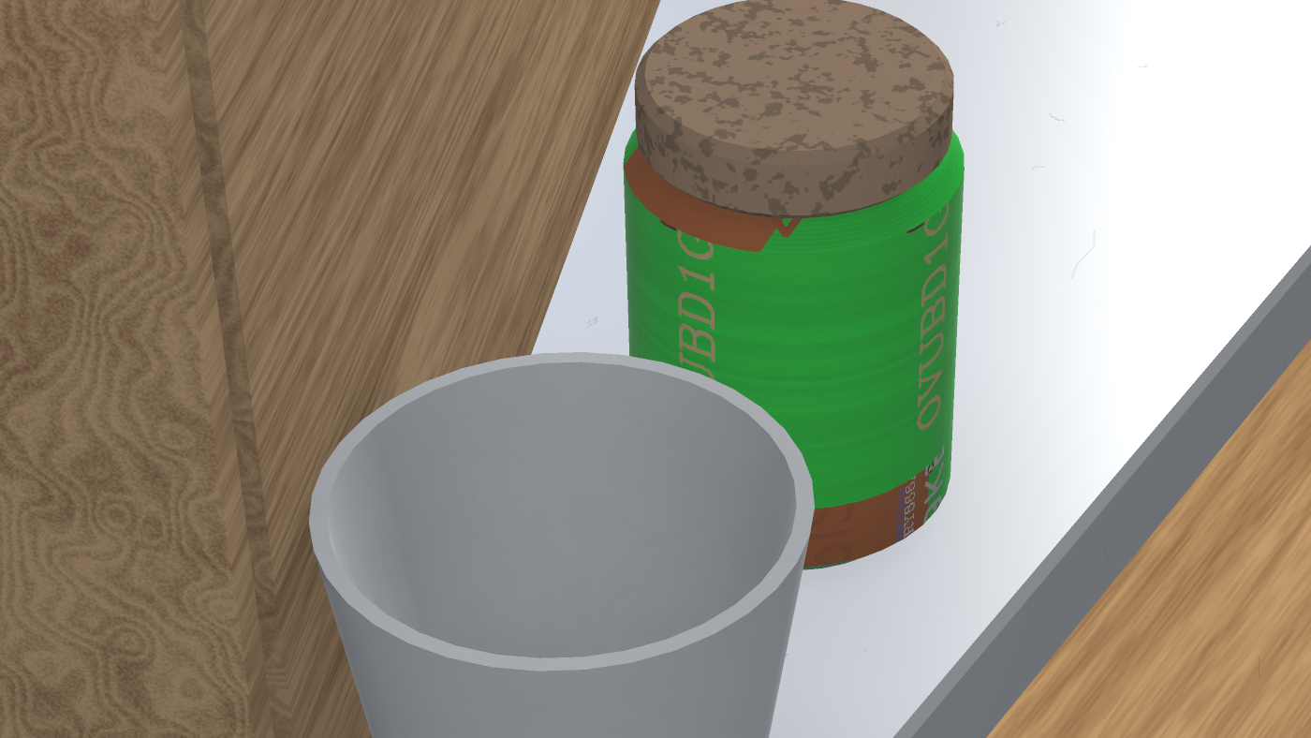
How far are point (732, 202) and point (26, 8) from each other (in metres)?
0.18

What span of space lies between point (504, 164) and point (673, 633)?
0.13 meters

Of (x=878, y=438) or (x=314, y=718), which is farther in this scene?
(x=878, y=438)

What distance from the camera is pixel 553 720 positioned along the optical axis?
19.29 inches

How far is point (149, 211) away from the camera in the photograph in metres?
0.45

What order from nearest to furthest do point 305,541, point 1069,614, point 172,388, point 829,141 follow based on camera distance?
1. point 172,388
2. point 305,541
3. point 829,141
4. point 1069,614

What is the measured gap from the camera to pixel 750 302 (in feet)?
1.92

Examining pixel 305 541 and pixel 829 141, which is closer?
pixel 305 541

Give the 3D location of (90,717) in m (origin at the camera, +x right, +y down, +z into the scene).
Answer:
(-0.095, 0.058, 0.518)

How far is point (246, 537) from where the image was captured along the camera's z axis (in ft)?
1.64

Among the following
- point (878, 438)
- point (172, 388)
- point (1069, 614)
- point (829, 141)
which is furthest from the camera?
point (1069, 614)

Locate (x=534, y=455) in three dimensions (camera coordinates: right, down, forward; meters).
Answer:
(-0.022, 0.016, 0.554)

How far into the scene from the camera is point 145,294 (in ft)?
1.52

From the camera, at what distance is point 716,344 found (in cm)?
59.6

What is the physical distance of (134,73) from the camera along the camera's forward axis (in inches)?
17.27

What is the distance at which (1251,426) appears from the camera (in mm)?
1902

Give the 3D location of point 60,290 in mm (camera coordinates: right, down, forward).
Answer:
(-89, -12, 465)

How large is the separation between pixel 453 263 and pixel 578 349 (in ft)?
0.29

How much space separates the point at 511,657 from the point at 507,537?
78 mm

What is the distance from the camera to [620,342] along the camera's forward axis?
697 millimetres

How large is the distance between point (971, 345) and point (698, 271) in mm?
124

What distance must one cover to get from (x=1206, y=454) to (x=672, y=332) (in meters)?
0.16
